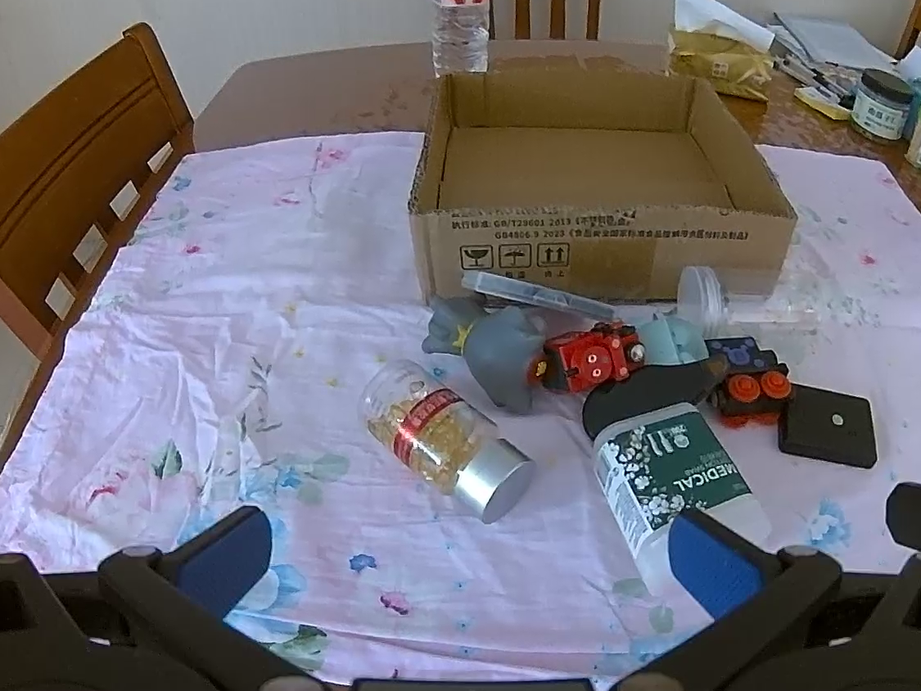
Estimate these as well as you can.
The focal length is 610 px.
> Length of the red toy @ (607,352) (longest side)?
0.058 m, roughly.
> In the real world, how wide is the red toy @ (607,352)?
Best guess: 0.031 m.
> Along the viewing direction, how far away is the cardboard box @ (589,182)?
About 0.495 m from the camera.
